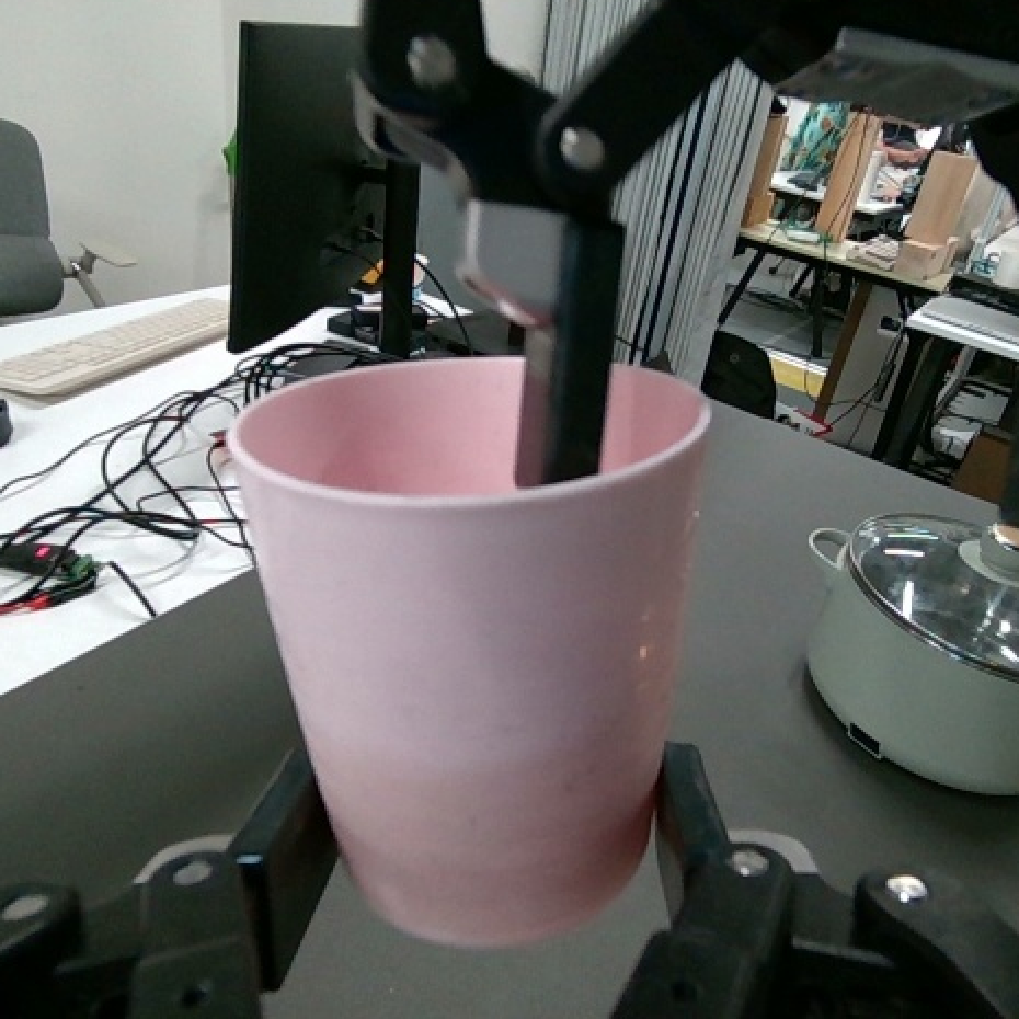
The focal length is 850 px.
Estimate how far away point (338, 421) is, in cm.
14.2
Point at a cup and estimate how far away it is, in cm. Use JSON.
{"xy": [478, 649], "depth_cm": 9.7}
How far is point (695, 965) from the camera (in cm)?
8.7
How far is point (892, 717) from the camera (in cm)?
68.8
